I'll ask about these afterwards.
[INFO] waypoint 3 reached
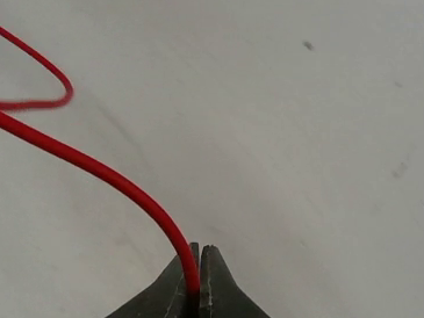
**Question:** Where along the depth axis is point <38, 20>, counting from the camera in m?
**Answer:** Roughly 0.305 meters

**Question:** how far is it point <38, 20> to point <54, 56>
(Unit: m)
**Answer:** Roughly 0.028 meters

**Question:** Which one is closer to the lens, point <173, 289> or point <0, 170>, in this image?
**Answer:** Point <173, 289>

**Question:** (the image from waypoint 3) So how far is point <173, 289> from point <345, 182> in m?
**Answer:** Roughly 0.227 meters

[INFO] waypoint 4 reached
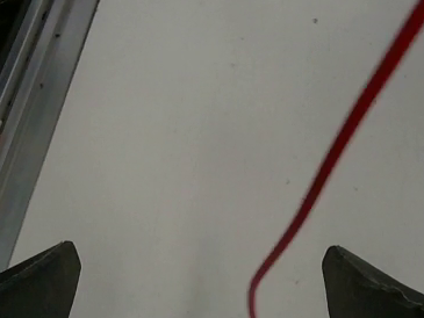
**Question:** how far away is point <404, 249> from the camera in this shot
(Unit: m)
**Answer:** Roughly 0.337 meters

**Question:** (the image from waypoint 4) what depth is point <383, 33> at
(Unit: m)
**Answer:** Roughly 0.458 meters

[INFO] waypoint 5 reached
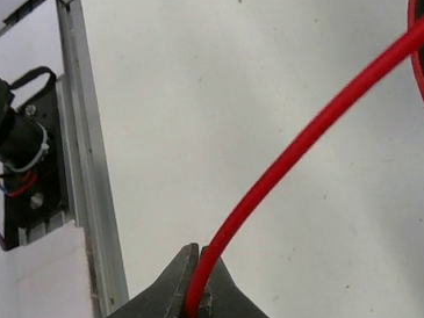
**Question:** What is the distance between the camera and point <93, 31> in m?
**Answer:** Roughly 0.645 meters

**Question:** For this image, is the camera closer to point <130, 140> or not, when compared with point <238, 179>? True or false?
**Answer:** False

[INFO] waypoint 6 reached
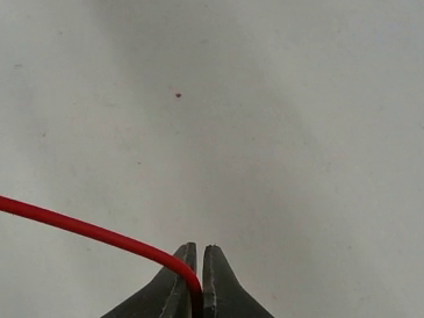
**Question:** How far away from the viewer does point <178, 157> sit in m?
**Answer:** Roughly 0.345 meters

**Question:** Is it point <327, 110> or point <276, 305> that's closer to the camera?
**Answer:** Point <276, 305>

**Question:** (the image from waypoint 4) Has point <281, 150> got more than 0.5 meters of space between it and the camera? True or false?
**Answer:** False

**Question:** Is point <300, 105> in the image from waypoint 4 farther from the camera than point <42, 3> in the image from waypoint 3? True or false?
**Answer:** True

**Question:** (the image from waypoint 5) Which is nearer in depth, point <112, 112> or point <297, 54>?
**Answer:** Point <297, 54>

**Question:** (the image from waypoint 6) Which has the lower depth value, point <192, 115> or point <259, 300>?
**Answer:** Point <259, 300>

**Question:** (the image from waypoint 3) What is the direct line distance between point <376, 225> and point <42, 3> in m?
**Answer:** Roughly 0.266 meters

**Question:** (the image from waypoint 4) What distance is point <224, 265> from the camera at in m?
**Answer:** Roughly 0.319 meters

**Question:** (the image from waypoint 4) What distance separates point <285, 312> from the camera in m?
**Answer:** Roughly 0.304 meters

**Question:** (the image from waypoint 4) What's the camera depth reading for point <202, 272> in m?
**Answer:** Roughly 0.315 meters

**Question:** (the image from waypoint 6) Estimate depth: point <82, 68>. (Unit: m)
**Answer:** Roughly 0.373 meters

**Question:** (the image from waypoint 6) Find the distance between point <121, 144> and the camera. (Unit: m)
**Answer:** Roughly 0.346 meters

